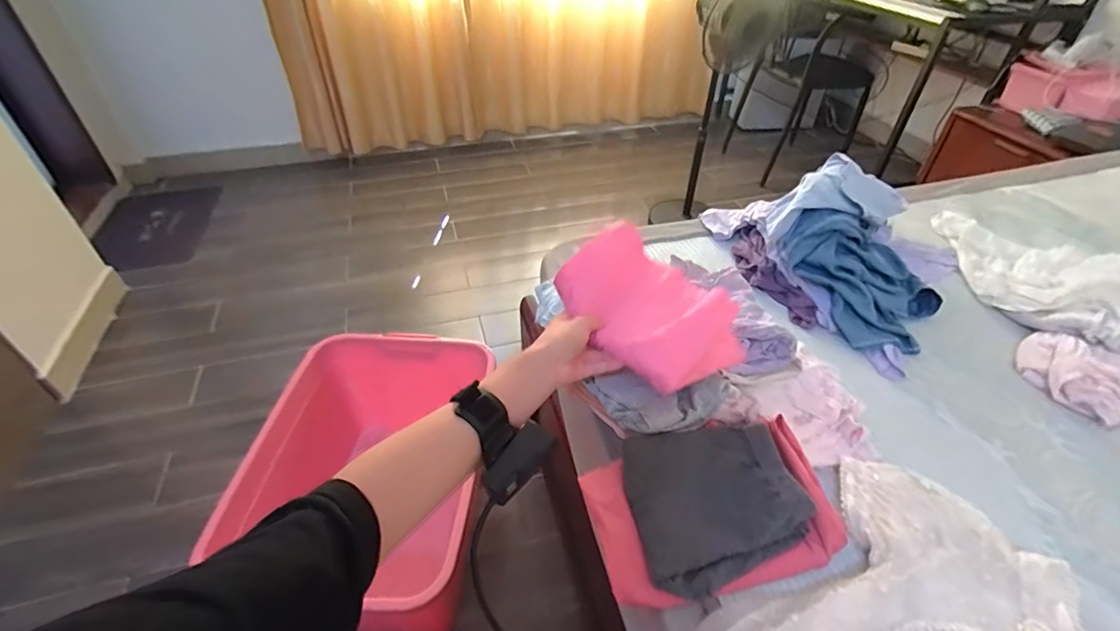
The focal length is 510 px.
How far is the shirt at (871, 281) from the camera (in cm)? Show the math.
Edges: (795, 222), (919, 352)
Real span ≈ 27.5 cm
Apparent span = √((919 - 795)² + (352 - 222)²) = 180 px
Distance from the camera = focal length · real span / apparent span = 510 · 27.5 / 180 = 77.9 cm
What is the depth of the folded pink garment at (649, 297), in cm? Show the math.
Edges: (574, 253), (734, 365)
Real span ≈ 22.1 cm
Apparent span = √((734 - 574)² + (365 - 253)²) = 195 px
Distance from the camera = focal length · real span / apparent span = 510 · 22.1 / 195 = 57.8 cm
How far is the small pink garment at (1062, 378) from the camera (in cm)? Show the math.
Edges: (1016, 350), (1119, 393)
Real span ≈ 15.5 cm
Apparent span = √((1119 - 1016)² + (393 - 350)²) = 112 px
Distance from the camera = focal length · real span / apparent span = 510 · 15.5 / 112 = 70.6 cm
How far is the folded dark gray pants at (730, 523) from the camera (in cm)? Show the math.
Edges: (628, 507), (815, 507)
Real span ≈ 19.6 cm
Apparent span = 815 - 628 = 187 px
Distance from the camera = focal length · real span / apparent span = 510 · 19.6 / 187 = 53.5 cm
